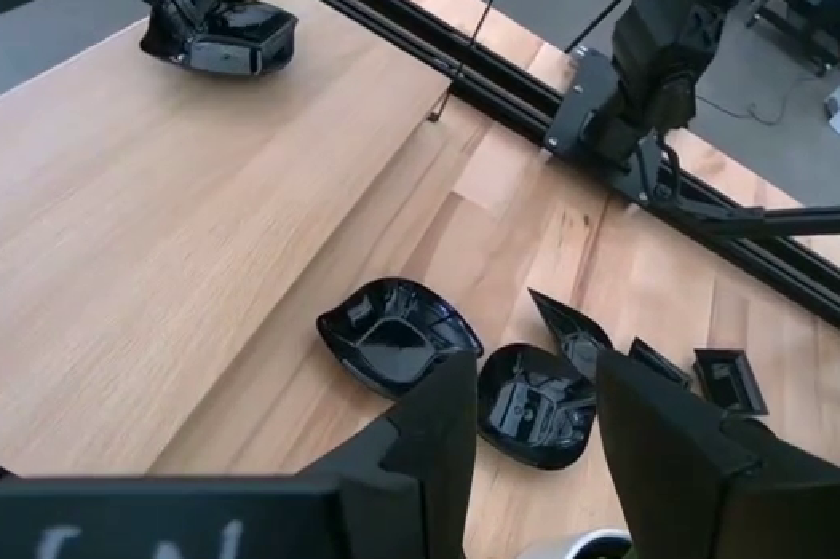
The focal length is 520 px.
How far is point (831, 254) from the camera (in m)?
0.636
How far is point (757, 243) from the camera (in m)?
0.568
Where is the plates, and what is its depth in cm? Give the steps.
Location: (527, 419)
Opposite edges: (516, 459), (552, 353)
Size in the image = sqrt((552 - 516)^2 + (459 - 353)^2) = 112 px
Physical size: about 8.0 cm
Depth = focal length * physical size / size in the image = 520 * 8.0 / 112 = 37.1 cm
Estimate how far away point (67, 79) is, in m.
0.315
